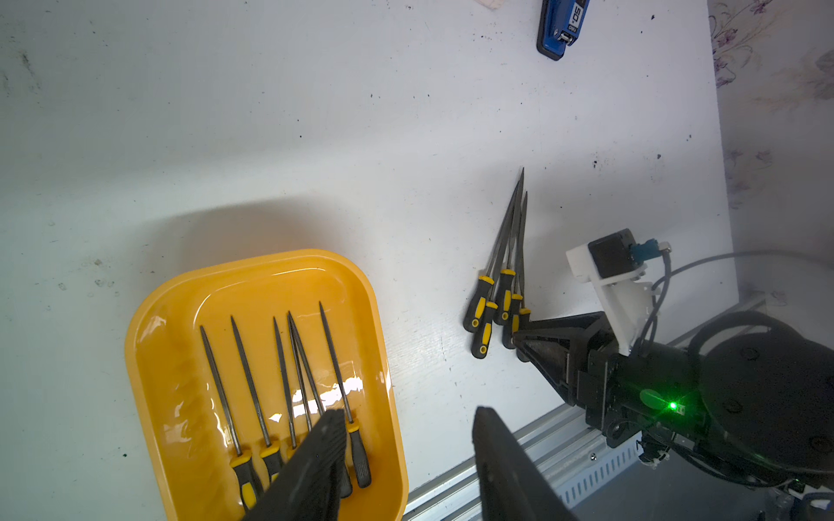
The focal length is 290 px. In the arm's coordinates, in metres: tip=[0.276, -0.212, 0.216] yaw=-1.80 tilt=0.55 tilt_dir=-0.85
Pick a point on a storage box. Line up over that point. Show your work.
Storage box: at (252, 289)
Going straight down, the gripper lands at: (342, 304)
Offset right in the picture: about -0.079 m
Offset up in the picture: about 0.018 m
Picture right, in the arm's axes = (cos(yaw), sin(yaw)) = (cos(-1.80), sin(-1.80)) = (-0.227, -0.974)
Picture up, in the arm's axes = (-sin(yaw), cos(yaw)) = (0.974, -0.227)
Move = offset right * picture right + offset up * picture up = -0.079 * (-0.227, -0.974) + 0.018 * (0.974, -0.227) = (0.035, 0.073) m
Goal = tip + move = (0.276, -0.212) + (0.035, 0.073) = (0.311, -0.139) m
Length of the move = sqrt(0.035^2 + 0.073^2) = 0.081 m
Lined up before the move (within 0.02 m)? 0.081 >= 0.02, so no
